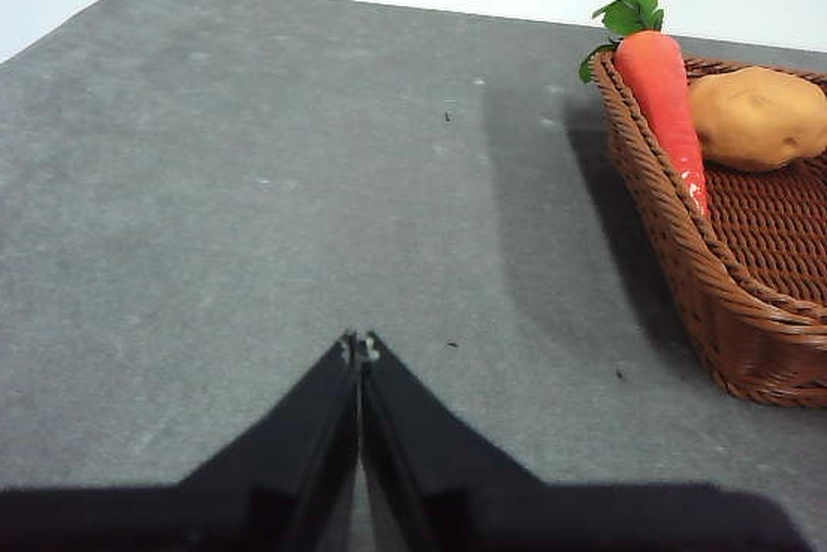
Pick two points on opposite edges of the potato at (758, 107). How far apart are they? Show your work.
Physical span ≈ 6.5 cm
Opposite edges: (758, 68), (758, 171)
Span in pixels = 171 - 68 = 103 px
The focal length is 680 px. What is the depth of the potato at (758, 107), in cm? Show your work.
Distance from the camera = focal length × physical span / span in pixels = 680 × 6.5 / 103 = 42.9 cm
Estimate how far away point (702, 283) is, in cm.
26.2
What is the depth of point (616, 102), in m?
0.397
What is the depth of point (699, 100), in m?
0.425
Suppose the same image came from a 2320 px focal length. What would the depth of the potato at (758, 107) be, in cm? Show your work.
Distance from the camera = focal length × physical span / span in pixels = 2320 × 6.5 / 103 = 146.4 cm
